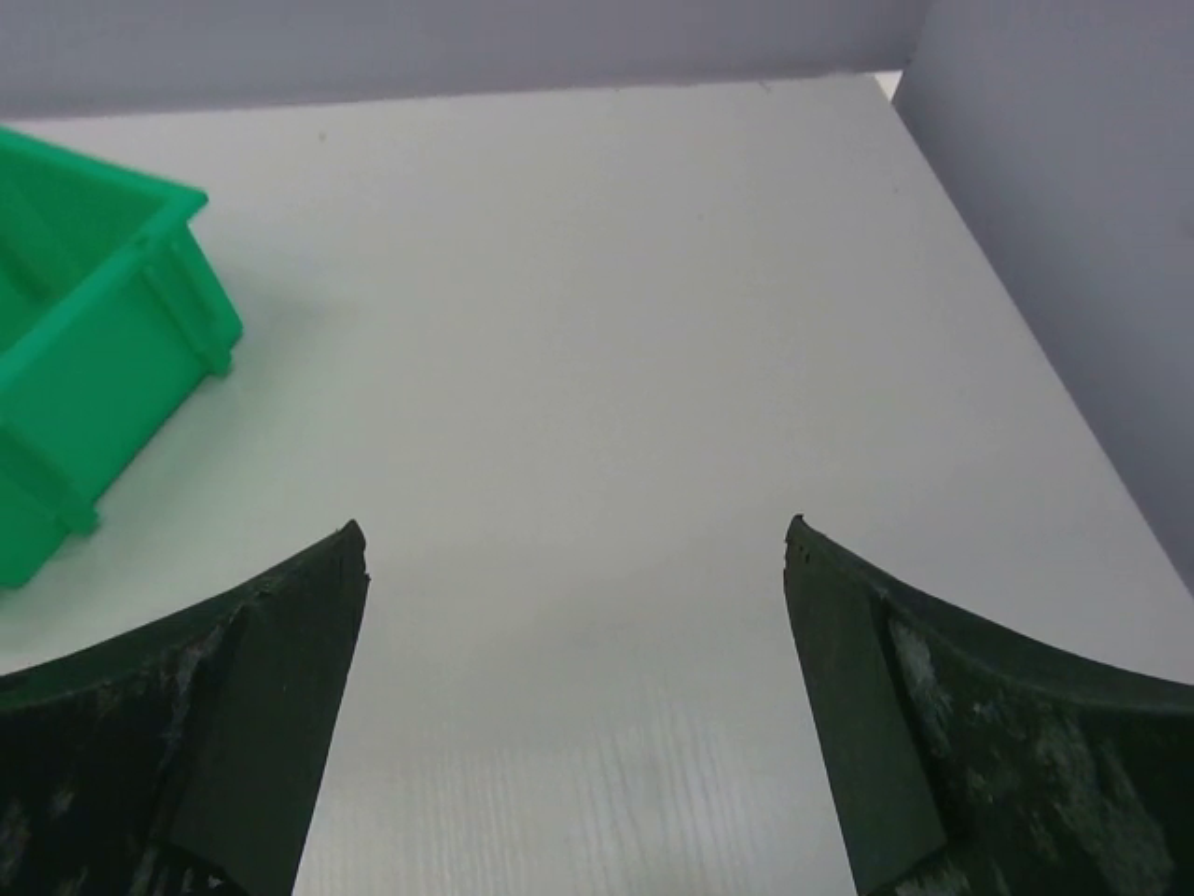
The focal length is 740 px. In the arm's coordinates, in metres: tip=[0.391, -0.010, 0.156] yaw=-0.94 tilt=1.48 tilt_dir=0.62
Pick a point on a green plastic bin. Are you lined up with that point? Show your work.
Green plastic bin: at (118, 316)
Where the gripper would land if it went straight down: (574, 727)
Error right in the picture ≈ -0.175 m
Error up in the picture ≈ 0.133 m
Picture right, in the arm's axes = (cos(yaw), sin(yaw)) = (cos(-0.94), sin(-0.94)) = (0.590, -0.808)
Picture up, in the arm's axes = (-sin(yaw), cos(yaw)) = (0.808, 0.590)
Move = error right × picture right + error up × picture up = -0.175 × (0.590, -0.808) + 0.133 × (0.808, 0.590) = (0.004, 0.220) m
Target = tip + move = (0.391, -0.010) + (0.004, 0.220) = (0.395, 0.210) m
Distance to move = √(0.004² + 0.220²) = 0.220 m
Lined up (within 0.02 m)? 0.220 ≥ 0.02, so no
